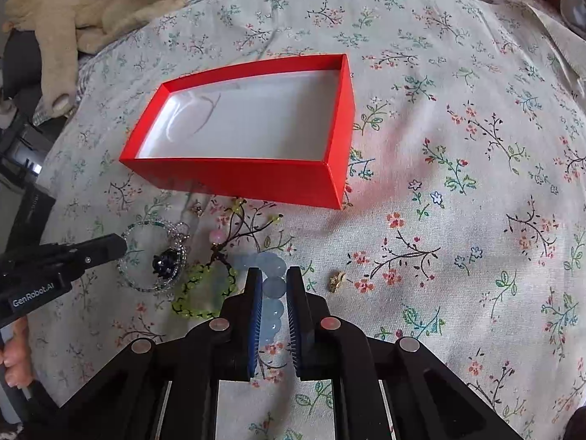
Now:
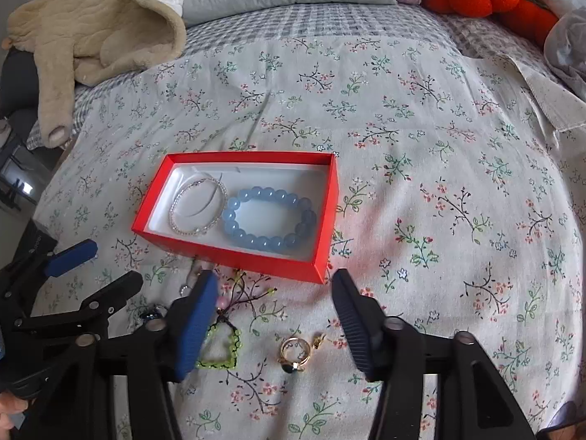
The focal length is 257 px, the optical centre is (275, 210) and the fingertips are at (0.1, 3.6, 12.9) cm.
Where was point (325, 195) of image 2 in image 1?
[337, 97]
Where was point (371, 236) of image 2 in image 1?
[395, 155]
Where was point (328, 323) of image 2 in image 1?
[347, 258]
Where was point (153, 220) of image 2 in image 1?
[145, 150]
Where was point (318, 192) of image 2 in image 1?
[329, 97]
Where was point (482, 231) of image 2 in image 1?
[519, 161]
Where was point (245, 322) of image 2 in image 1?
[245, 260]
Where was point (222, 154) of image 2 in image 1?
[220, 72]
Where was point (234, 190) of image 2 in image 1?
[233, 108]
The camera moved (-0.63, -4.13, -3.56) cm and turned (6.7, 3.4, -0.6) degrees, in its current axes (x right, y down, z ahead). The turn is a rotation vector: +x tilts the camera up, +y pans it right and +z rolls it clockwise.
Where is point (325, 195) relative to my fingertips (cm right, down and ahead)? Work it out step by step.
Same point in image 1: (337, 97)
Lens distortion: too large to triangulate
Depth ≈ 17.8 cm
Right of the camera = (x − centre x) × depth ÷ focal length = (325 − 275) × 17.8 ÷ 257 = 3.5 cm
Down from the camera = (y − centre y) × depth ÷ focal length = (195 − 210) × 17.8 ÷ 257 = -1.0 cm
From the fingertips = (right, down, depth) − fingertips = (3.5, -1.0, 17.8) − (0.1, 3.6, 12.9) = (3.4, -4.6, 4.9) cm
Between the fingers? no
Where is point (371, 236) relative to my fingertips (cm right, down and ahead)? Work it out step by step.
Same point in image 1: (395, 155)
Lens distortion: too large to triangulate
Depth ≈ 21.5 cm
Right of the camera ≈ 8.5 cm
Down from the camera ≈ 2.3 cm
From the fingertips = (right, down, depth) − fingertips = (8.5, 2.3, 21.5) − (0.1, 3.6, 12.9) = (8.4, -1.3, 8.6) cm
Between the fingers? no
